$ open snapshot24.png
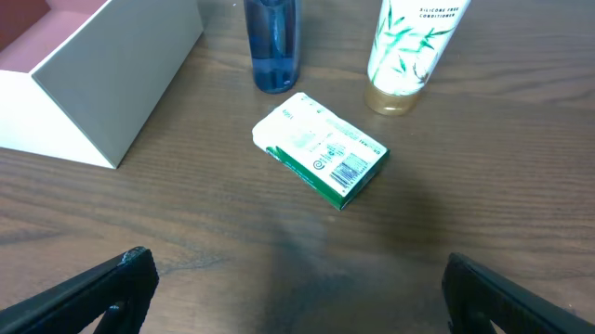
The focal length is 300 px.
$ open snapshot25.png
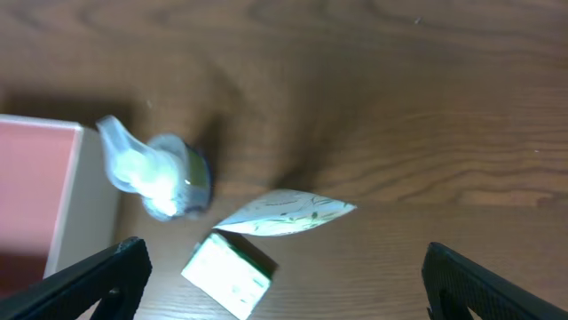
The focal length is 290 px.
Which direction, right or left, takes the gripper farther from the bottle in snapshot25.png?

right

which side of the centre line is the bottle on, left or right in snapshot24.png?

right

